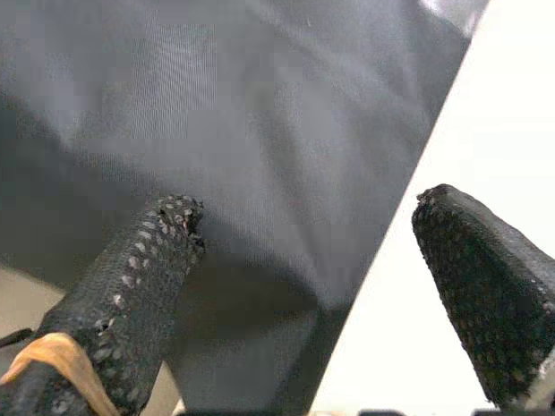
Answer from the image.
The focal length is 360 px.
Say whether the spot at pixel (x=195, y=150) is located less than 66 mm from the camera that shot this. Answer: no
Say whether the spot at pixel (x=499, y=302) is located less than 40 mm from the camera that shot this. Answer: no
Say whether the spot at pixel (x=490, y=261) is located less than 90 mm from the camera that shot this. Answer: yes
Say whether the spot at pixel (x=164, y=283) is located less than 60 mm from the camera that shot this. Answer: no
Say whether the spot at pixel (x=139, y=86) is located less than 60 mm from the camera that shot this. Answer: no
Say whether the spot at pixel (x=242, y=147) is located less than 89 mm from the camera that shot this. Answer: no
